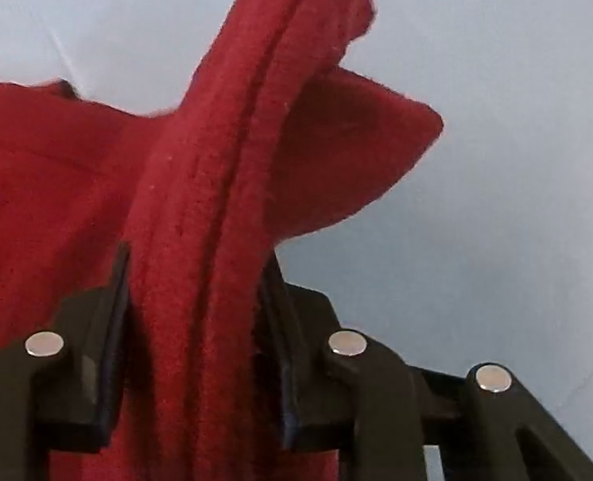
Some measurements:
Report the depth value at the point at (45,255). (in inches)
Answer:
9.4
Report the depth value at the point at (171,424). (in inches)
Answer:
3.4
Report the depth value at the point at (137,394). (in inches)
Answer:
3.6
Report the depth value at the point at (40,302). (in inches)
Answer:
9.1
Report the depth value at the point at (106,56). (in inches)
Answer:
12.3
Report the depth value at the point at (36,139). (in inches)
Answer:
10.2
